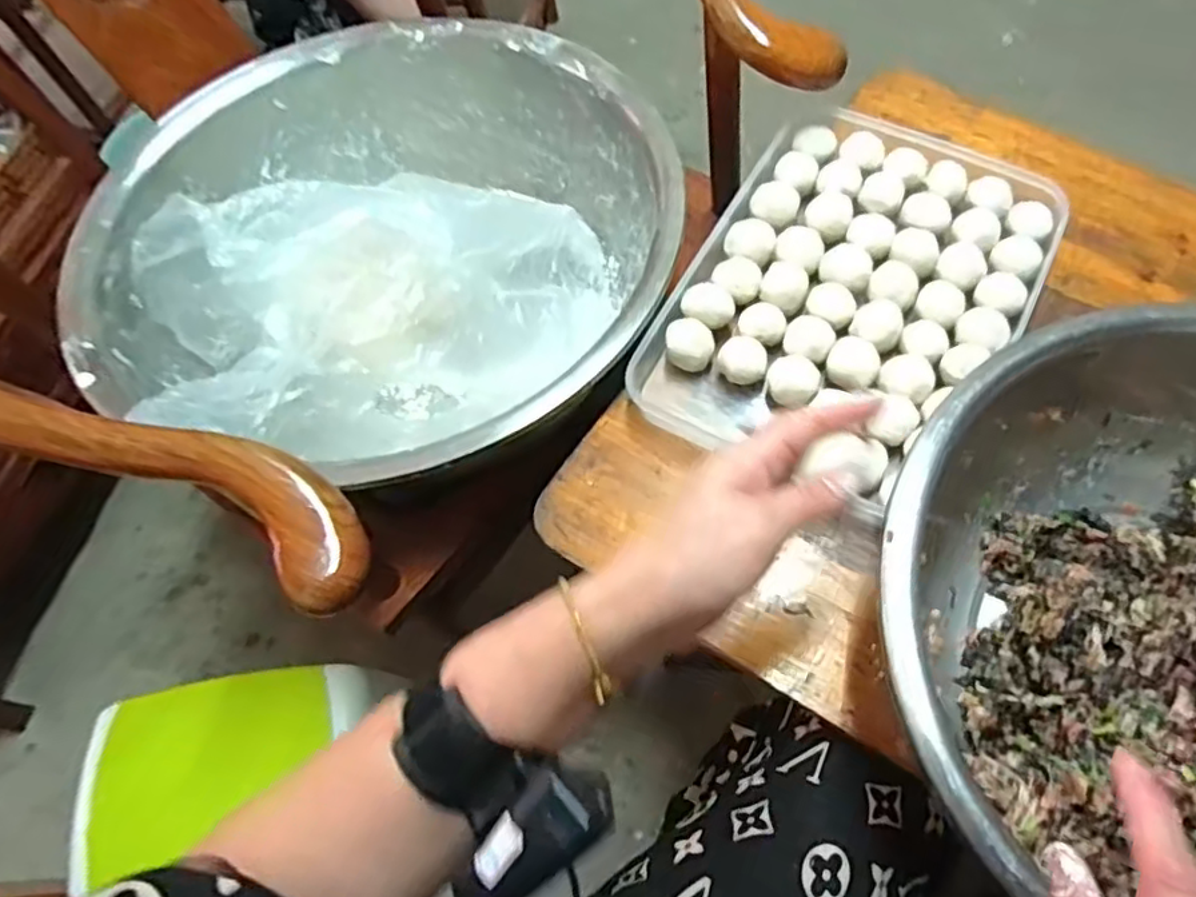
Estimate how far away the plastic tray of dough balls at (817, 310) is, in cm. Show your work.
Opposite edges: (910, 130), (705, 450)
Real size ≈ 30.3 cm
Size in pixels = √((910 - 705)² + (450 - 130)²) = 380 px
Focal length ≈ 760 px
Depth = focal length · real size / size in pixels = 760 · 30.3 / 380 = 60.6 cm
